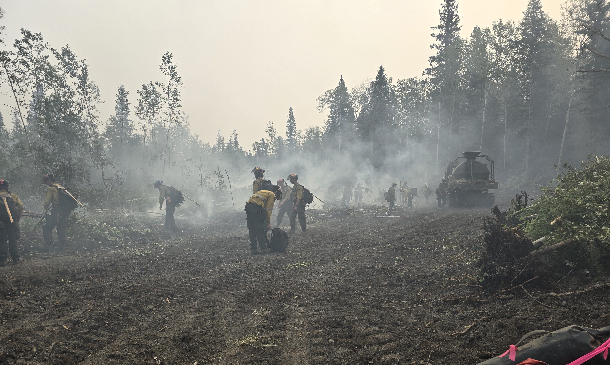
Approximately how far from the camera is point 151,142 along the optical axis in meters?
39.6

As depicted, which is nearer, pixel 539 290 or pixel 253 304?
pixel 539 290

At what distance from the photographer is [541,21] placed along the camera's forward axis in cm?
2516

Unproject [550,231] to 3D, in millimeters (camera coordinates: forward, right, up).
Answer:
(4387, 3740, -752)

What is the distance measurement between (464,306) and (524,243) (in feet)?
4.55

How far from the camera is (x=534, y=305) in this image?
319cm

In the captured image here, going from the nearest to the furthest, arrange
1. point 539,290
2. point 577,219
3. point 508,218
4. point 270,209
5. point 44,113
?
point 539,290 < point 577,219 < point 508,218 < point 270,209 < point 44,113

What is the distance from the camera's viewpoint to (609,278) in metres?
3.18

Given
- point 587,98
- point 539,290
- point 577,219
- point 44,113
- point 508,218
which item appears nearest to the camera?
point 539,290

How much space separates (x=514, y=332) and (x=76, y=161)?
19.5 metres

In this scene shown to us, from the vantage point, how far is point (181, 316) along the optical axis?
3988 millimetres

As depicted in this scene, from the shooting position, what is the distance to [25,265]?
6672 millimetres

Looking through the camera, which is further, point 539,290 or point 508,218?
point 508,218

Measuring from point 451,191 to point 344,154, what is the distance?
27480 mm

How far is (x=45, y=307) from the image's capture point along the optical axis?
13.8ft

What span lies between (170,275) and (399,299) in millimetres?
4508

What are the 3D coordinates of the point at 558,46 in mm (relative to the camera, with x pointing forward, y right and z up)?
(29297, 25739, 13827)

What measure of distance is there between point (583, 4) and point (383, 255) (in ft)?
110

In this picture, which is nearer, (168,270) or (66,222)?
(168,270)

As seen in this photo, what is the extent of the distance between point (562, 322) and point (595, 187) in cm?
282

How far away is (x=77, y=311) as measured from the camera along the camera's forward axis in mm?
4031

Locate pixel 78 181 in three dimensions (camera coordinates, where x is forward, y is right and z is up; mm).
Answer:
(14133, -11115, 30)

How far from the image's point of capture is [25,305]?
4238mm
